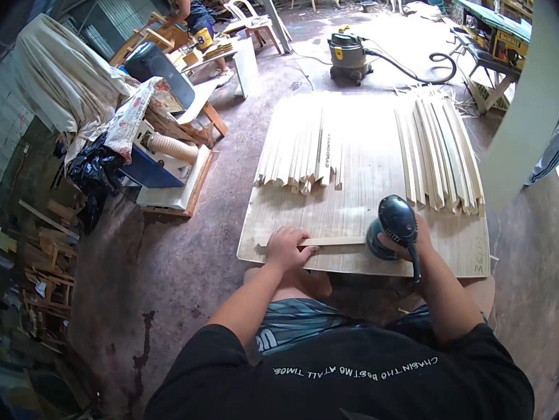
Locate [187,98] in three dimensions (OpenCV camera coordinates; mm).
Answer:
(-678, -820, 1375)

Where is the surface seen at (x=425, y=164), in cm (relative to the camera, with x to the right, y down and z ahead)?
(42.0, -13.6, 52.7)

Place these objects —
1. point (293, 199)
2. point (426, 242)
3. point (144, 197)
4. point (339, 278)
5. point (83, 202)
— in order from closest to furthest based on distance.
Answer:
point (426, 242), point (293, 199), point (339, 278), point (144, 197), point (83, 202)

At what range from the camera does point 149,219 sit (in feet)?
5.65

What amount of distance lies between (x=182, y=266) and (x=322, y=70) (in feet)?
6.62

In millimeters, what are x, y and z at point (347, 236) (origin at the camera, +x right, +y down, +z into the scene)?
(178, 70, 555)

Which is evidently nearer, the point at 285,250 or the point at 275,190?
the point at 285,250

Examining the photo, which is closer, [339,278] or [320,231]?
[320,231]

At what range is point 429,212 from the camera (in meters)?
0.49

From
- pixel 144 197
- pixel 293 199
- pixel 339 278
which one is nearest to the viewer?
pixel 293 199

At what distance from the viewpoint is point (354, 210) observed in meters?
0.58

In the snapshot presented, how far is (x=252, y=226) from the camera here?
0.66 m

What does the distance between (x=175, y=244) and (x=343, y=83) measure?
5.998ft

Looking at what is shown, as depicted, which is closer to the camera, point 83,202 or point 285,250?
point 285,250

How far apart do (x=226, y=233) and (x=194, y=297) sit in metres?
0.46

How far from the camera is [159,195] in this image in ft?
5.17

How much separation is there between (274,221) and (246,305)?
278mm

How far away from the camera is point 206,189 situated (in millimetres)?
1584

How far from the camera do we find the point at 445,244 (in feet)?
1.47

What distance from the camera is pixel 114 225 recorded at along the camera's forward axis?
73.47 inches

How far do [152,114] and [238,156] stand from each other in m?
0.72

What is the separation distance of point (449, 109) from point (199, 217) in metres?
1.56

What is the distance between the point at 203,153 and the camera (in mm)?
1553
